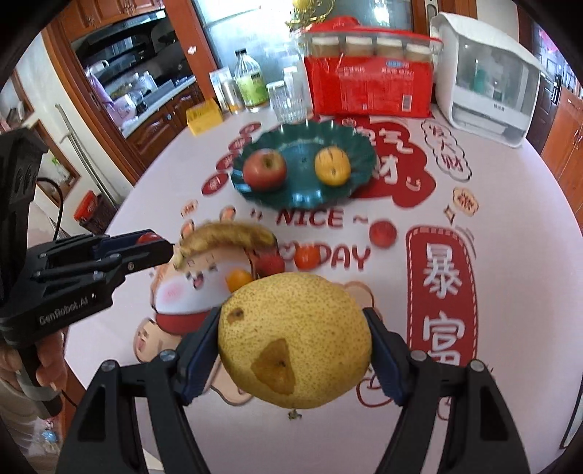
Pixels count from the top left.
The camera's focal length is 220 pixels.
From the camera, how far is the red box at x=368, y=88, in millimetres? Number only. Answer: 358
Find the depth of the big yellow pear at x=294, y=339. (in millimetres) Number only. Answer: 79
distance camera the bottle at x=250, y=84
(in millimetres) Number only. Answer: 465
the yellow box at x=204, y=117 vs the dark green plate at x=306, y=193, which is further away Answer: yellow box
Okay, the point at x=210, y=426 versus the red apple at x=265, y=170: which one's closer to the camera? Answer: point at x=210, y=426
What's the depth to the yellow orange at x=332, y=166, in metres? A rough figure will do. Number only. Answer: 0.28
